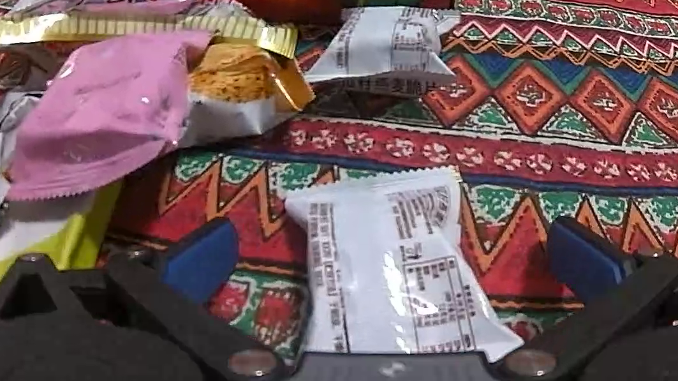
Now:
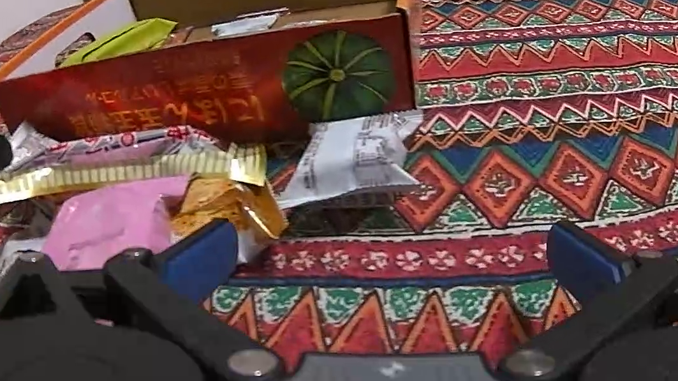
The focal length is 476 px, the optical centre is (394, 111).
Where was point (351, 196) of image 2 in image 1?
[382, 79]
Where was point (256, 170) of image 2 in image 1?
[286, 42]
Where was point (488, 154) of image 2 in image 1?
[520, 66]
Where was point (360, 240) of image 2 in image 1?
[386, 126]
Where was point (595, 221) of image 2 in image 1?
[622, 146]
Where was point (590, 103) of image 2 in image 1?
[622, 39]
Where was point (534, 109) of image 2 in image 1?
[567, 34]
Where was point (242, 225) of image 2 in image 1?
[264, 93]
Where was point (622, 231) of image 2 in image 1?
[647, 161]
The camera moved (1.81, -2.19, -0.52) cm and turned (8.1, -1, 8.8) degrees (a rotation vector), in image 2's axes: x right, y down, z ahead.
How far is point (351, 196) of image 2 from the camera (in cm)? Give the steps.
In image 1: (382, 79)
Lens distortion: small
With the camera's turn undone = (382, 79) rotated by (-8.1, 1, -8.8) degrees = (391, 148)
Shift in y = 148 - 196 = -48 px
Pixels from centre = 148 - 111 = 37 px
Depth = (focal length * move down - pixels from centre * move ahead) / shift = (476 * (-2.19) - 37 * (-0.52)) / (-48) = (-1042.44 - (-19.24)) / (-48) = -1023.2 / (-48) = 21.3 cm
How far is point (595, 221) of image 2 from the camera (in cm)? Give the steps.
In image 1: (622, 146)
Lens distortion: too large to triangulate
Depth by eye ≈ 19.0 cm
